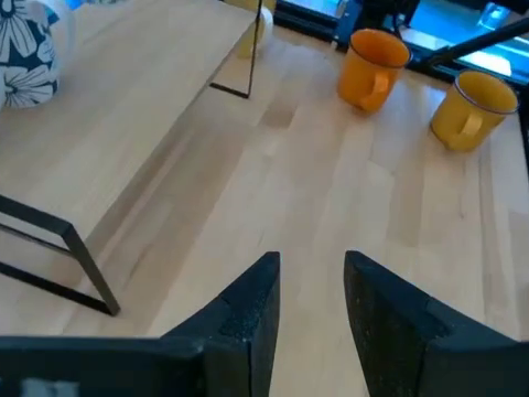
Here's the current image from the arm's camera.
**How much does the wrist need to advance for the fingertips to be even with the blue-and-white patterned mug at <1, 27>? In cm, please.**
~20.1 centimetres

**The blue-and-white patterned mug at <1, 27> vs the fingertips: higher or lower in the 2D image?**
higher

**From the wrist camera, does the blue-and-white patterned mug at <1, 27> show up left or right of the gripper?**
left

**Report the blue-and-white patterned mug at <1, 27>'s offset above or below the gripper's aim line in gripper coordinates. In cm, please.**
8.9 centimetres up

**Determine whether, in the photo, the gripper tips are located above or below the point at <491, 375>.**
above

